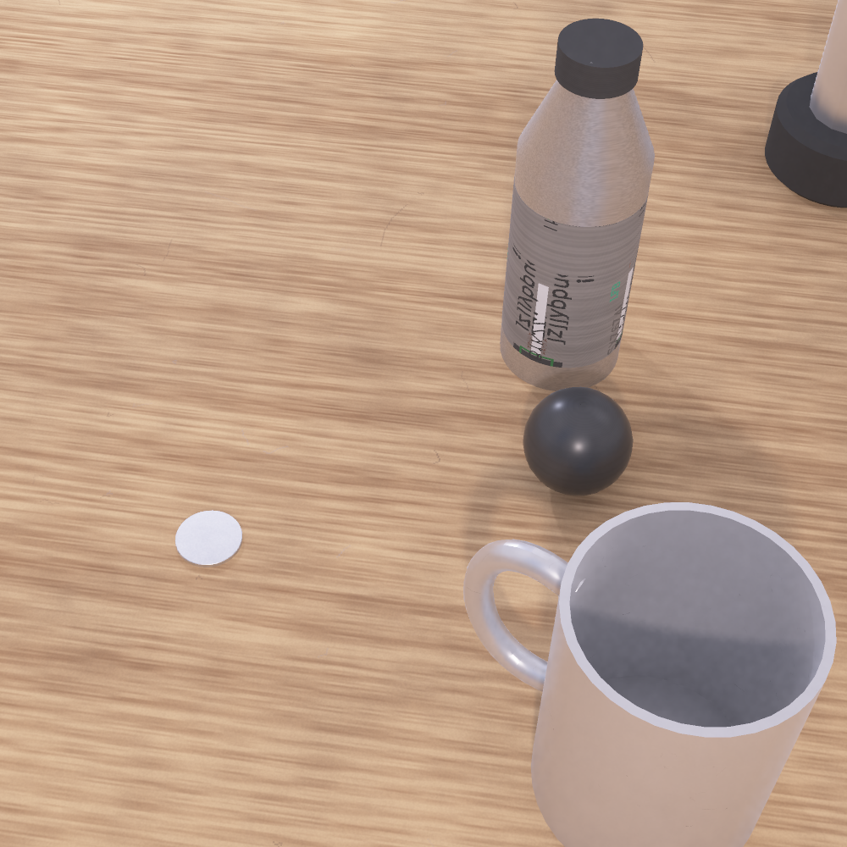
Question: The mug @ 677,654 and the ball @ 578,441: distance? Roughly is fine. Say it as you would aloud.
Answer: Nine centimetres

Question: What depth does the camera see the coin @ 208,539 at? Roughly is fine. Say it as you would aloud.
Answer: Fifty-two centimetres

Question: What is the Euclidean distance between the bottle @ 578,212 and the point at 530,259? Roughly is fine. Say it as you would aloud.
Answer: Four centimetres

